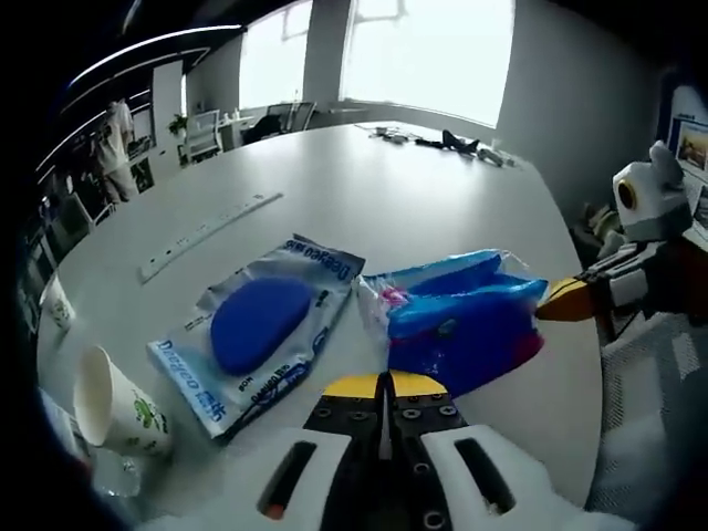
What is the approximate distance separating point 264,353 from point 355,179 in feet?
1.339

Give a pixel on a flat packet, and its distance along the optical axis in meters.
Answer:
(259, 326), 0.179 meters

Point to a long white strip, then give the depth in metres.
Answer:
(206, 233), 0.290 metres

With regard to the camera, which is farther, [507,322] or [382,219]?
[382,219]

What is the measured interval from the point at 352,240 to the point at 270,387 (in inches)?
8.17

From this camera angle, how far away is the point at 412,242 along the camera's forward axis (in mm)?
312

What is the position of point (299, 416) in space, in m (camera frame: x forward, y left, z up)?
(0.140, 0.057, -0.104)

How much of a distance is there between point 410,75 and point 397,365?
2565 mm

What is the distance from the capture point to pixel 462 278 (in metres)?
0.158

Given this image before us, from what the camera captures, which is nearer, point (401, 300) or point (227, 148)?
point (401, 300)

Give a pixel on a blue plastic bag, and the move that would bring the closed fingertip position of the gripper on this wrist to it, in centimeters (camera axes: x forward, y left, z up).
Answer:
(459, 321), offset (0.2, -5.0, 2.3)

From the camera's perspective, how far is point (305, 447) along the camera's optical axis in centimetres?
5.5

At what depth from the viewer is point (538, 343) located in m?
0.134

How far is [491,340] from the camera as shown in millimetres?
127

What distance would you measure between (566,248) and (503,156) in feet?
3.336

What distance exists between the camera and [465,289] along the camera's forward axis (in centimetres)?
15.6

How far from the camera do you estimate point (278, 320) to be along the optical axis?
0.187 meters

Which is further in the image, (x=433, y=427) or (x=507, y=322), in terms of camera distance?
(x=507, y=322)

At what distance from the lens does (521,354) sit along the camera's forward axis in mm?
130

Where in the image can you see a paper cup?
(111,405)

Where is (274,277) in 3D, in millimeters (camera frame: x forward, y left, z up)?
(224, 105, -4)

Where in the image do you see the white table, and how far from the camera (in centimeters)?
[419, 211], 38.5 centimeters
